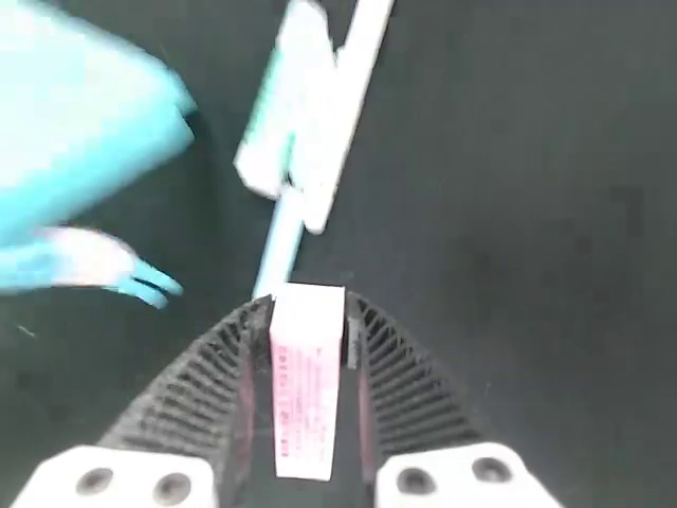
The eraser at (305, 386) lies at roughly 5 inches from the camera.
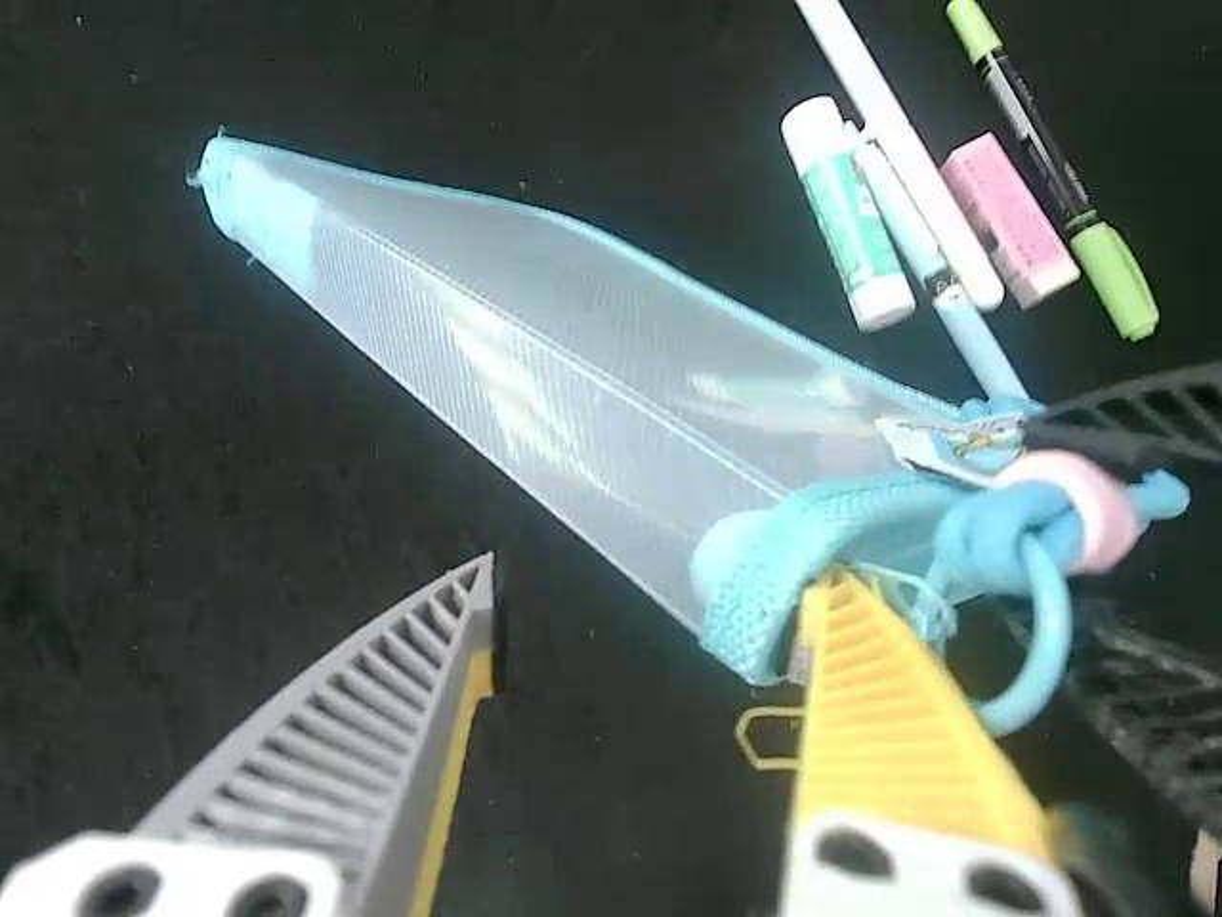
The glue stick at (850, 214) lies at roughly 10 inches from the camera.
